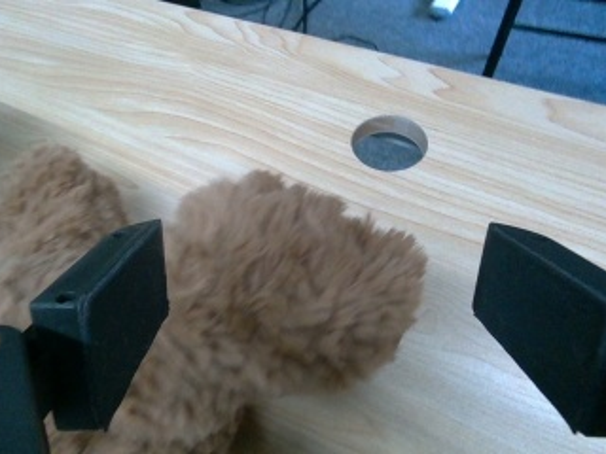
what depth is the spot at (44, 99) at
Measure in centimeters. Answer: 33.7 cm or so.
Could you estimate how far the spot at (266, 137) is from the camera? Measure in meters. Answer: Roughly 0.293 m from the viewpoint.
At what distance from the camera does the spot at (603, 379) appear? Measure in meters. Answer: It's 0.066 m away.
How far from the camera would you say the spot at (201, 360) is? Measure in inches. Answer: Its depth is about 5.3 in.
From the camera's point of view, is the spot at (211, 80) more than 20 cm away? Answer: Yes
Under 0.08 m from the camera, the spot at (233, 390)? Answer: No
